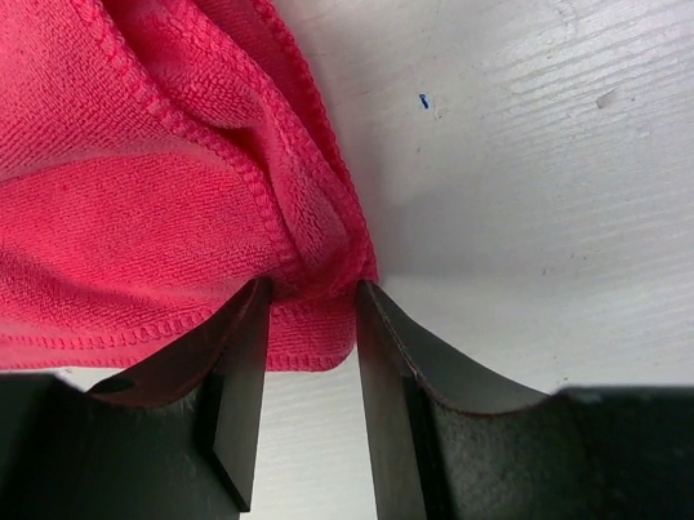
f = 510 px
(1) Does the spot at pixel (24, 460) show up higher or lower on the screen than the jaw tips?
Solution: lower
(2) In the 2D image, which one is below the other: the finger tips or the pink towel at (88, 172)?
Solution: the finger tips
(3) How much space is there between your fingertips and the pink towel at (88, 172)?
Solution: 7.4 centimetres
